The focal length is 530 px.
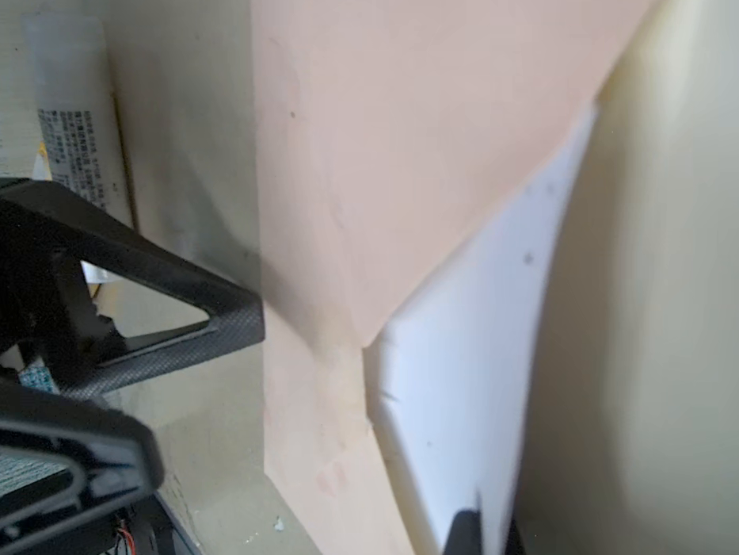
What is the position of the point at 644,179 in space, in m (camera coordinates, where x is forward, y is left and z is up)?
(0.055, -0.031, 0.010)

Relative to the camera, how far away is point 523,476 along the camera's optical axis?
88mm

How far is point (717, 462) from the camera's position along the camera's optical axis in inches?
2.36

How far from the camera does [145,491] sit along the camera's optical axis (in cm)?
12.3

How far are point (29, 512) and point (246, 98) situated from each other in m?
0.093

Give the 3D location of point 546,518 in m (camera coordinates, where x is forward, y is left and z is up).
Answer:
(0.086, -0.029, -0.037)

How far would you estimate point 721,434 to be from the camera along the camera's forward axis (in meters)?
0.059

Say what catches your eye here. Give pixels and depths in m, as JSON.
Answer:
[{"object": "envelope", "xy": [429, 101], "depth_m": 0.079}, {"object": "small white tube", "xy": [75, 117], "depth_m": 0.230}, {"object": "white letter", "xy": [471, 349], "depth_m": 0.089}]

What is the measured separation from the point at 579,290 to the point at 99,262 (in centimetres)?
14.6

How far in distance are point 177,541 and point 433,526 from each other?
0.288 m

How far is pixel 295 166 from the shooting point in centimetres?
12.4

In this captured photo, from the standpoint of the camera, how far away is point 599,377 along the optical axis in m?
0.070

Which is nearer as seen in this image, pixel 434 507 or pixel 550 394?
pixel 550 394

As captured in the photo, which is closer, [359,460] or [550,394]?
[550,394]

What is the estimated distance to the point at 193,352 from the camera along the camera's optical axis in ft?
0.580

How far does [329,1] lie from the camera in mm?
96

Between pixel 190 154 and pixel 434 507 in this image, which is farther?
pixel 190 154
